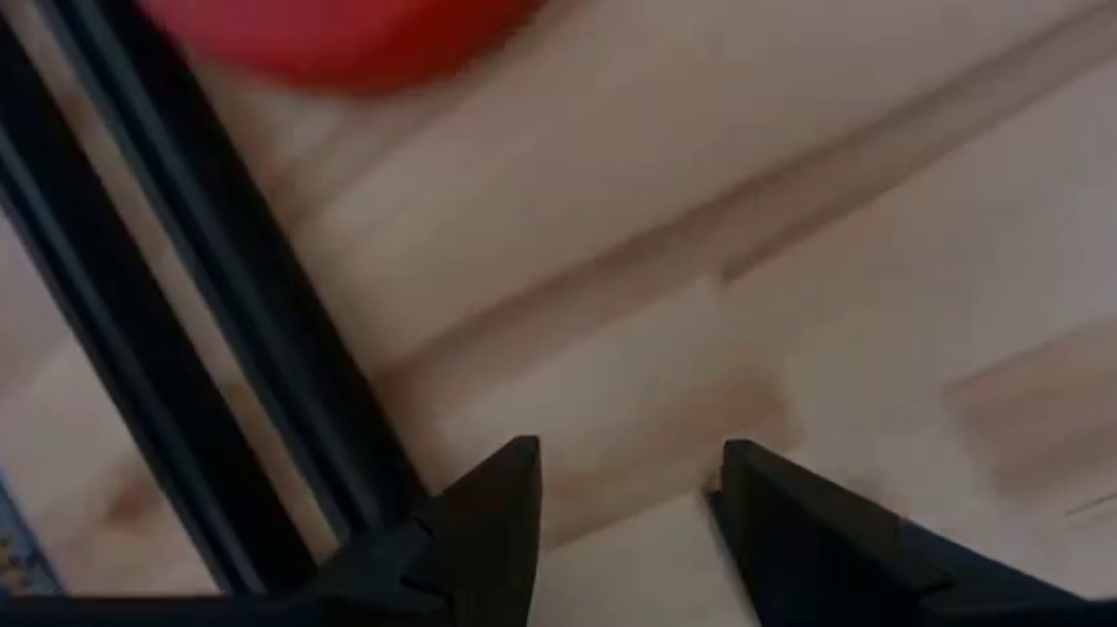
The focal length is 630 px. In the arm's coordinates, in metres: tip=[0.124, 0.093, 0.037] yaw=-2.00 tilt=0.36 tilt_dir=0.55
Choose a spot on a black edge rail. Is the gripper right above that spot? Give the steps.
Black edge rail: at (4, 109)
Going straight down, the gripper lands at: (671, 404)
Gap right in the image ≈ -0.196 m
Gap up in the image ≈ 0.081 m
Image right, in the arm's axes = (cos(yaw), sin(yaw)) = (cos(-2.00), sin(-2.00)) = (-0.416, -0.909)
Image up, in the arm's axes = (-sin(yaw), cos(yaw)) = (0.909, -0.416)
Move = gap right × image right + gap up × image up = -0.196 × (-0.416, -0.909) + 0.081 × (0.909, -0.416) = (0.155, 0.144) m
New position = tip + move = (0.124, 0.093) + (0.155, 0.144) = (0.279, 0.237) m
Length of the move = √(0.155² + 0.144²) = 0.212 m
Lined up (within 0.02 m)? 0.212 ≥ 0.02, so no
